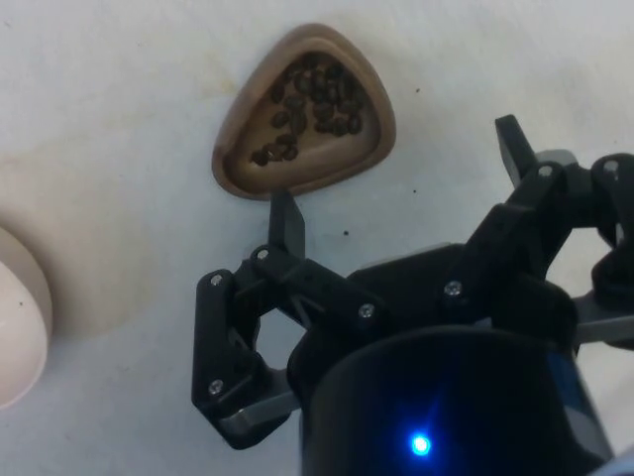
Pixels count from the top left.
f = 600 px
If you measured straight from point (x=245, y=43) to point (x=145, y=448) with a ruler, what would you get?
28.1 centimeters
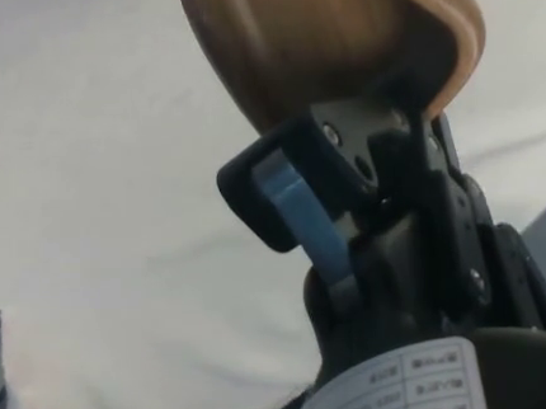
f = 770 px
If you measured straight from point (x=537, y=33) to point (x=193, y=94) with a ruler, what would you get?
21.1 centimeters
